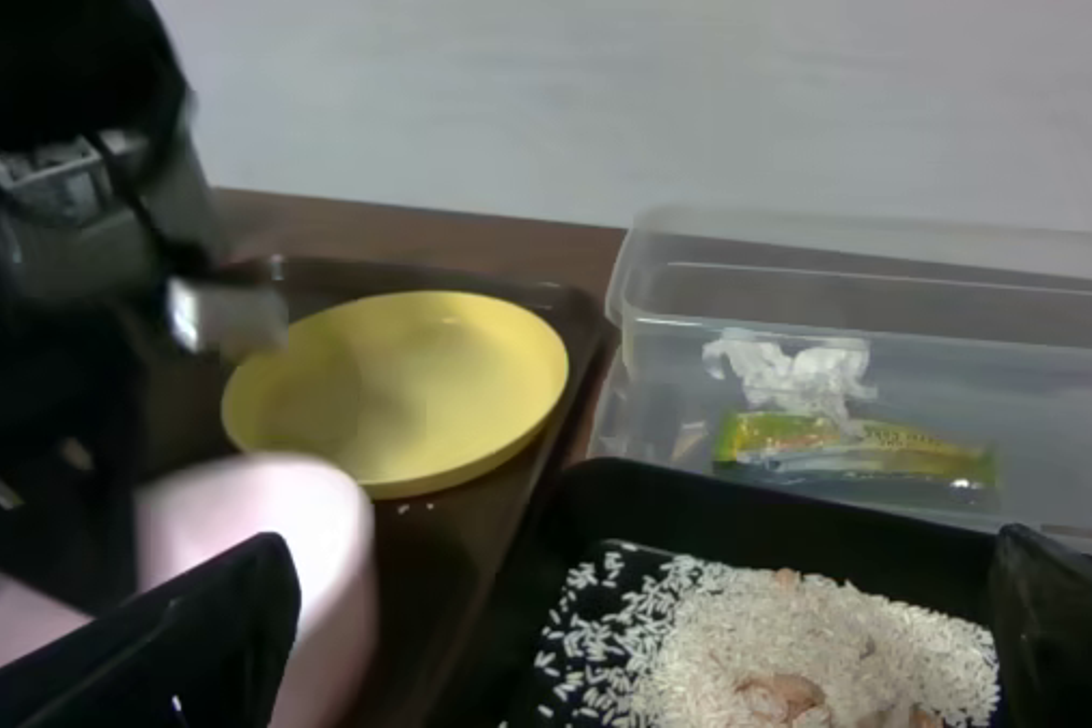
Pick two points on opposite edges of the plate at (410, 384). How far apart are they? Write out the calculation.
True size ≈ 18.0 cm
Edge pixels: (225, 423), (567, 366)
Size in the image = sqrt((567 - 225)^2 + (423 - 366)^2) = 347 px
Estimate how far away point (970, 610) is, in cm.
27.5
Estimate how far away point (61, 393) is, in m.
0.203
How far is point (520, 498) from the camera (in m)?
0.333
